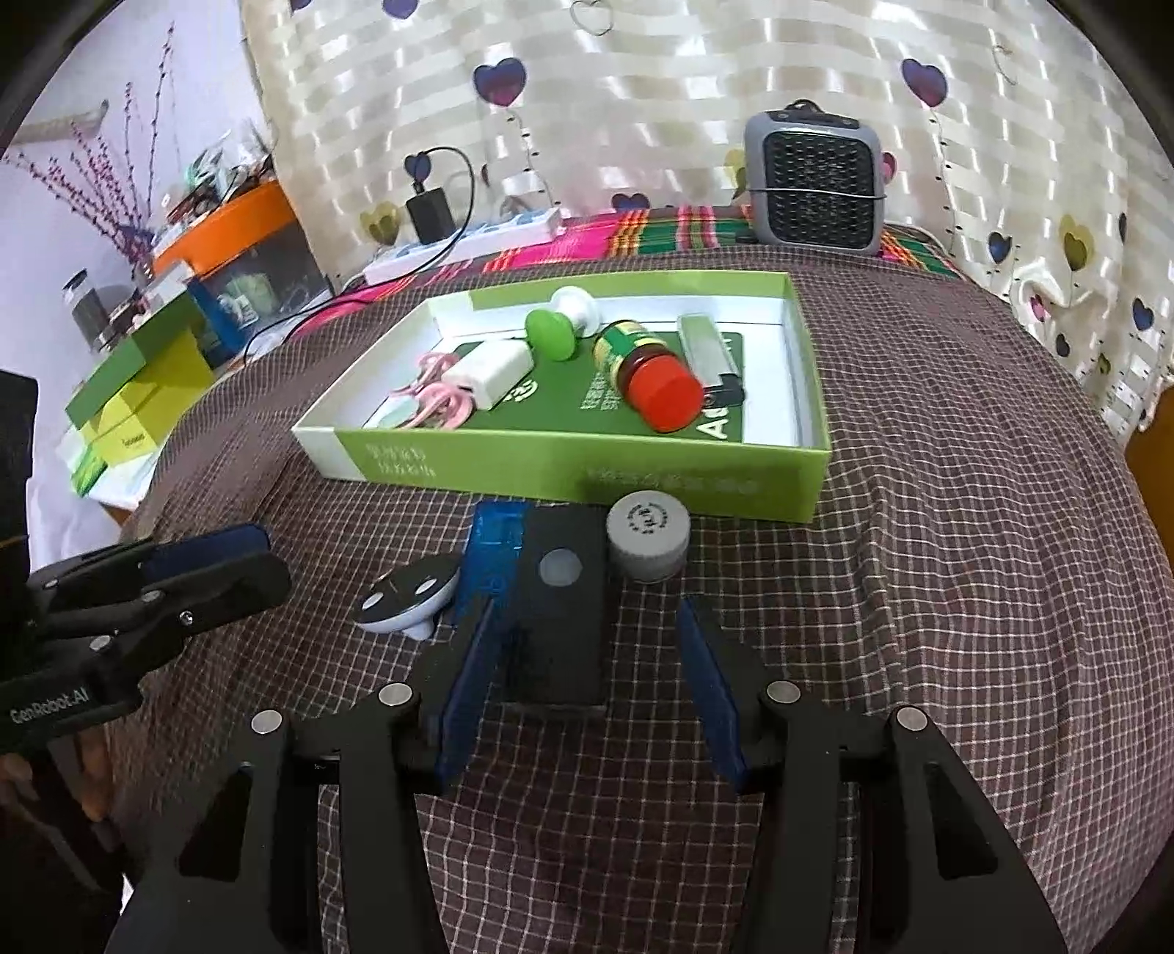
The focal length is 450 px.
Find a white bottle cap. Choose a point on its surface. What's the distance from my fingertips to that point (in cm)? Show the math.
Where the fingertips would meet: pixel (587, 616), depth ≈ 12.9 cm
White bottle cap: pixel (650, 521), depth ≈ 14.2 cm
Ahead = object depth − fingertip depth = 14.2 − 12.9 = 1.3 cm
Right of the fingertips ≈ 2.0 cm
Down from the fingertips ≈ -2.7 cm
Total distance = √(ahead² + right² + down²) = √(1.3² + 2.0² + (-2.7)²) = 3.6 cm
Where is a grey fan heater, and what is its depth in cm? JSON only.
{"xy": [813, 164], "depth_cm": 24.4}
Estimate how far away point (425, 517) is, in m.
0.186
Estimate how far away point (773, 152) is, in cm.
25.1
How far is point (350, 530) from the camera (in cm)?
19.2
